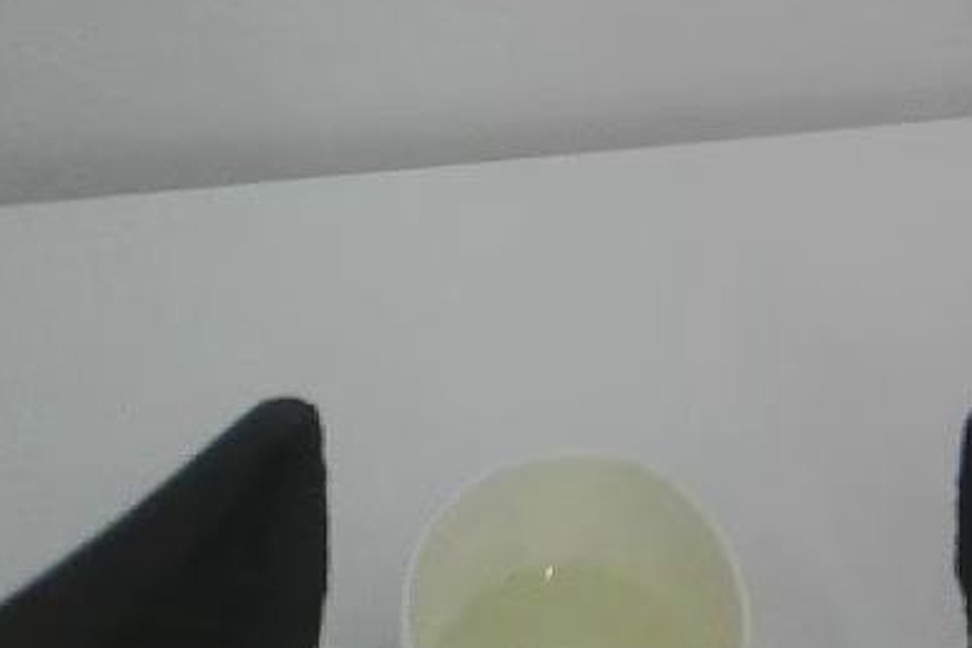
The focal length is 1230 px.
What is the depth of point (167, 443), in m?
0.370
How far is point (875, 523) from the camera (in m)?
0.366
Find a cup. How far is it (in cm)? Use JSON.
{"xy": [573, 591], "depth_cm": 29.3}
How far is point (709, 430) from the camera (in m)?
0.390
